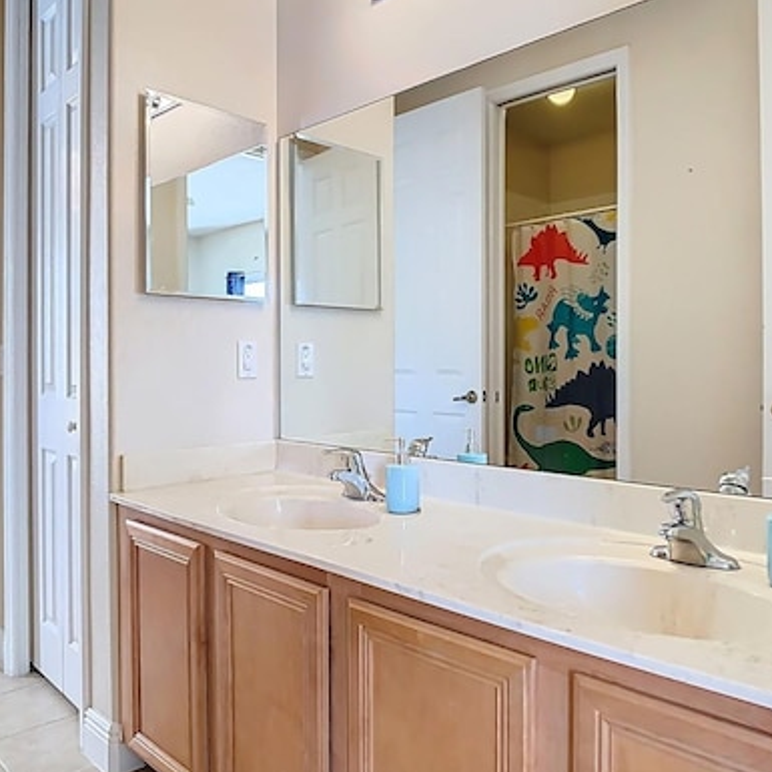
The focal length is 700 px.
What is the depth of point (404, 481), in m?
1.559
